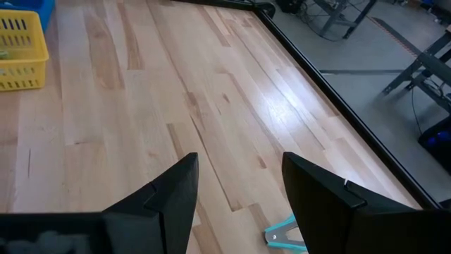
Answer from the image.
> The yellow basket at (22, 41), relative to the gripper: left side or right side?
Left
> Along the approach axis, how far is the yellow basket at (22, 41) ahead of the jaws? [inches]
10.7 inches
